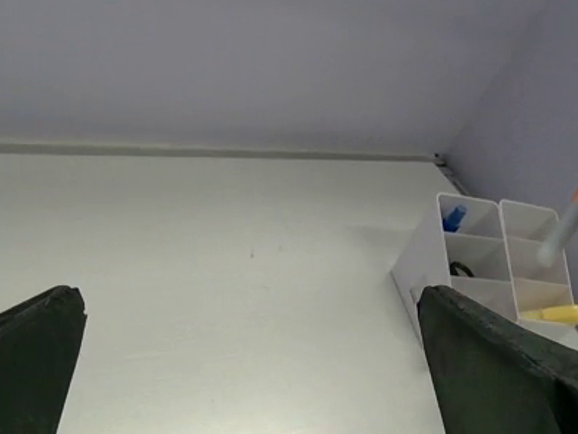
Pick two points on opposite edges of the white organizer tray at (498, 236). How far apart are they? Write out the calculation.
Real size ≈ 22.1 cm
Edge pixels: (396, 263), (567, 269)
Size in the image = sqrt((567 - 396)^2 + (269 - 263)^2) = 171 px
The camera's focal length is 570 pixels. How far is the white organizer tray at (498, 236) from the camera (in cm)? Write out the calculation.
Depth = focal length * real size / size in the image = 570 * 22.1 / 171 = 73.7 cm
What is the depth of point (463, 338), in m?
0.12
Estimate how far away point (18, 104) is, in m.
0.69
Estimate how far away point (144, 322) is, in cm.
57.6
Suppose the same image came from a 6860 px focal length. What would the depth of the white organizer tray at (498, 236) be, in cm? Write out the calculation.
Depth = focal length * real size / size in the image = 6860 * 22.1 / 171 = 886.6 cm
